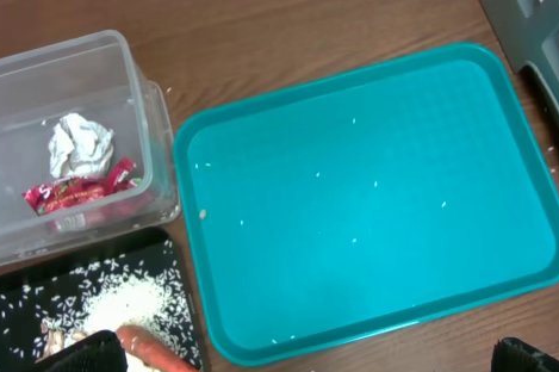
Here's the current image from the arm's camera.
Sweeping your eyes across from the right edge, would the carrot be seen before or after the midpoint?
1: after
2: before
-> 1
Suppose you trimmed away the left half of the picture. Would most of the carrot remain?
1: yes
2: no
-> 2
